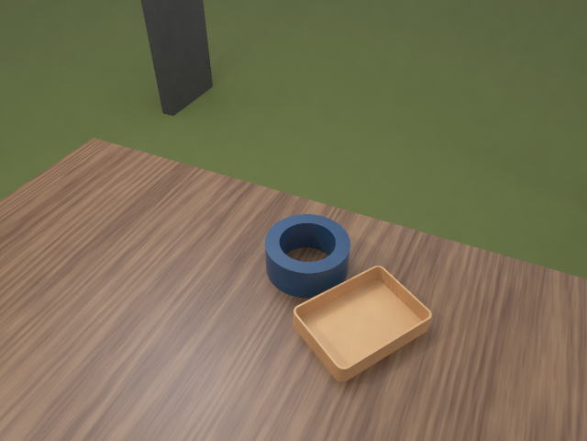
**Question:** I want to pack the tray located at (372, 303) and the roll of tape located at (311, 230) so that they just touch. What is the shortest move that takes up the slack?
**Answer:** approximately 11 mm

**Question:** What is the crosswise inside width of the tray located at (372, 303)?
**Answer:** approximately 98 mm

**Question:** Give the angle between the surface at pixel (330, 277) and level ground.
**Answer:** approximately 90 deg

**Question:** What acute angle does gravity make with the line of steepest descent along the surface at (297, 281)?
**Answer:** approximately 0 deg

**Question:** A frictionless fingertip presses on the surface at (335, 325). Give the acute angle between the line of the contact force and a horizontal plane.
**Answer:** approximately 90 deg

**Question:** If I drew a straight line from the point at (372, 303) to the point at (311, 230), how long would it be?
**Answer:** approximately 135 mm

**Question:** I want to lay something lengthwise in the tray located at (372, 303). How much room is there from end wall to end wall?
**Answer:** approximately 137 mm

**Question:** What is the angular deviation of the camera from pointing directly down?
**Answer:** approximately 49 deg

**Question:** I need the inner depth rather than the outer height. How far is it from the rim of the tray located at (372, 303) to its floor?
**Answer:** approximately 24 mm

